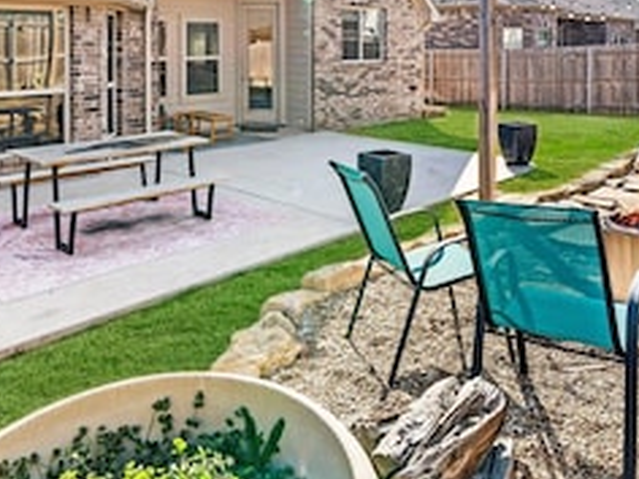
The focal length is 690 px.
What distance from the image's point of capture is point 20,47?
8548mm

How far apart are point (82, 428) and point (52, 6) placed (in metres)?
7.92

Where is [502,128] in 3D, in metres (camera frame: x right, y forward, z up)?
(2.62, 9.99, 1.66)

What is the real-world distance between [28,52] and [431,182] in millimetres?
5539

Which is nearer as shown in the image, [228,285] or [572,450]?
[572,450]

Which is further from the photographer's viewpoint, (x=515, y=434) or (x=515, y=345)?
(x=515, y=345)

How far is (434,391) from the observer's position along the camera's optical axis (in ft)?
8.79

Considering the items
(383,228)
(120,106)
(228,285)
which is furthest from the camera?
(120,106)

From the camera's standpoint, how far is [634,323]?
2.92m

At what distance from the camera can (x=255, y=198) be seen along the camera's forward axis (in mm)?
8186

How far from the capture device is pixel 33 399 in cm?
378

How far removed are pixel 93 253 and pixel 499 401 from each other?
14.6 ft

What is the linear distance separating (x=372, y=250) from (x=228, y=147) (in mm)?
7759

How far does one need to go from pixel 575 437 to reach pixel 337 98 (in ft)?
36.8

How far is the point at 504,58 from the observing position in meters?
18.6

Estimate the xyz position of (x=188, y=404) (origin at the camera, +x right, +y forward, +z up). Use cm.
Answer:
(-41, 226, -48)

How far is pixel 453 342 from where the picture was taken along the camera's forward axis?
441 centimetres

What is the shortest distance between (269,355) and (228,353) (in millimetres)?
248

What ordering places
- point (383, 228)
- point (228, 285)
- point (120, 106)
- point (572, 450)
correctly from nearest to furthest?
point (572, 450), point (383, 228), point (228, 285), point (120, 106)

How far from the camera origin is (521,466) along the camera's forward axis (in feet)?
8.58

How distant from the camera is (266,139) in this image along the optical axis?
41.4 feet

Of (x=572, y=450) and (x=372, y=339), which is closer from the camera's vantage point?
(x=572, y=450)

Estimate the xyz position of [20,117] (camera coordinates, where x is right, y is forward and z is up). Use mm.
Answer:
(-3913, 8779, 1615)
